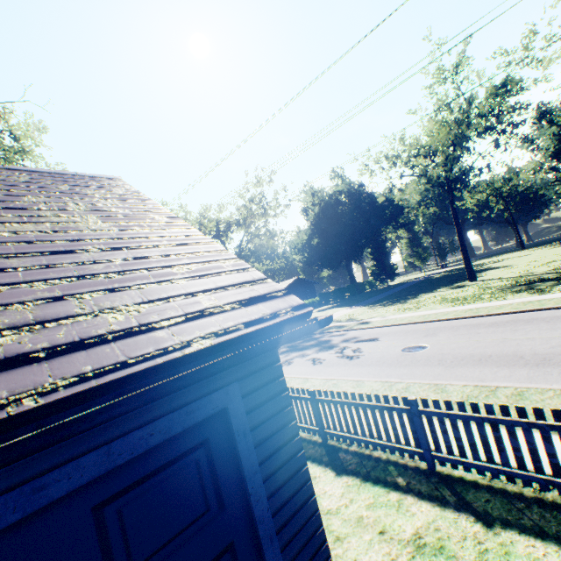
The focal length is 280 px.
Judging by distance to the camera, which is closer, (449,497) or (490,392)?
(449,497)

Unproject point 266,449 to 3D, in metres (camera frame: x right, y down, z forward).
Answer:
(-0.15, 1.70, 2.83)

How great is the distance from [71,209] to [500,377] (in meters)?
10.7

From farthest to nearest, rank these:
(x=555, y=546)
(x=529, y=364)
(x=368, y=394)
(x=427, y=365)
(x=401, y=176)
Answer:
(x=401, y=176)
(x=427, y=365)
(x=529, y=364)
(x=368, y=394)
(x=555, y=546)

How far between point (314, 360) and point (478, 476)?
10347 mm

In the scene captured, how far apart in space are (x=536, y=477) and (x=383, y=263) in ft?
193

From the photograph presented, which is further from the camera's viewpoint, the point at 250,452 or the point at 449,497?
the point at 449,497

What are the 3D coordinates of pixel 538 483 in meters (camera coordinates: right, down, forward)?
(3.72, 2.93, 4.05)

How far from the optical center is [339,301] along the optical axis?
5159 centimetres

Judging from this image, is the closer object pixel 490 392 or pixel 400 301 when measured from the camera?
pixel 490 392

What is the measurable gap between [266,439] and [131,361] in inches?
63.7

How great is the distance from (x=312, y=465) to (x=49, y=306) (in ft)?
19.5

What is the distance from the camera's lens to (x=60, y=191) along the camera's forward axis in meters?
5.29

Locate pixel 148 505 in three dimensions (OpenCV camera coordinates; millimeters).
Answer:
(-996, 1697, 2117)

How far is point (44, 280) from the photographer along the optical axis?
2.69 metres

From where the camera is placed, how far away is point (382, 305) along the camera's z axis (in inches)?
1186

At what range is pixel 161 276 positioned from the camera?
10.7 ft

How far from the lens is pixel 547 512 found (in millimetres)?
3771

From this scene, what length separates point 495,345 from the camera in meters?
10.1

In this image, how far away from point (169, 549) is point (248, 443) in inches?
36.2

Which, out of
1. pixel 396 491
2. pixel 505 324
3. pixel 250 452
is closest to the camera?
pixel 250 452

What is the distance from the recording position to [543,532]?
3533mm

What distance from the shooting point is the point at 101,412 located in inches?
65.3
